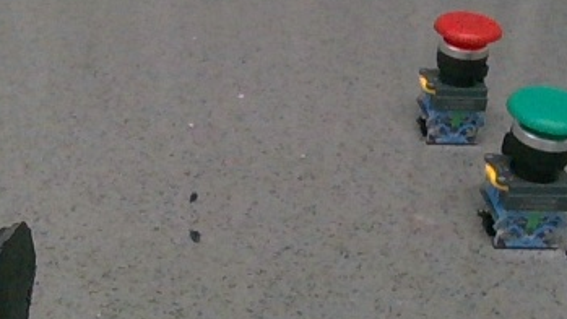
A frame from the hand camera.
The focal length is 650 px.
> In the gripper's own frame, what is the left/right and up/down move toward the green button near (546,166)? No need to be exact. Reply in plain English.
It's 14 centimetres right and 10 centimetres down in the gripper's frame.
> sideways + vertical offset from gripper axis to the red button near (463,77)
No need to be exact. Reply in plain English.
Aligning the claw with the red button near (463,77) in the gripper's own frame takes 13 centimetres right and 11 centimetres down.
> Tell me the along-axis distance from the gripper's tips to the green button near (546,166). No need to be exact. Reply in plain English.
About 16 centimetres, forward only.
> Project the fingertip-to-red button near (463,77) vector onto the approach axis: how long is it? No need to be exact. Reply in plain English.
I'd say 26 centimetres.
